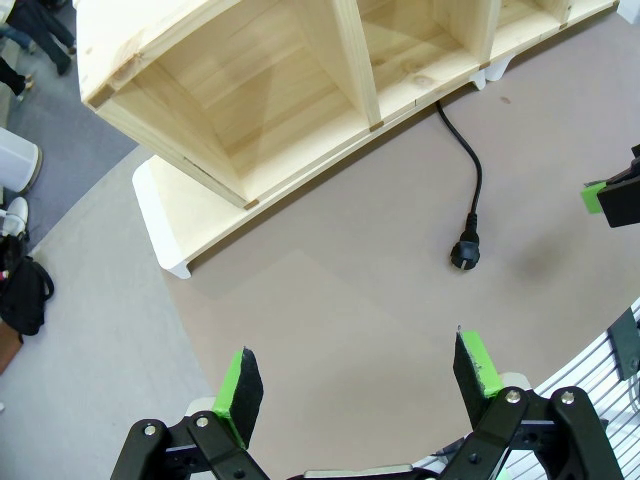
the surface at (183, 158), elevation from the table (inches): 8.5
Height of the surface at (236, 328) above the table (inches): 0.0
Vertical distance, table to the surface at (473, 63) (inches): 2.8
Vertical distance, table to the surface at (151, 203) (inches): 2.3
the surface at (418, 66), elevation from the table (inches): 2.8
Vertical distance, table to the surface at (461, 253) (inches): 1.7
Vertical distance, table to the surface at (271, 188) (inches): 2.6
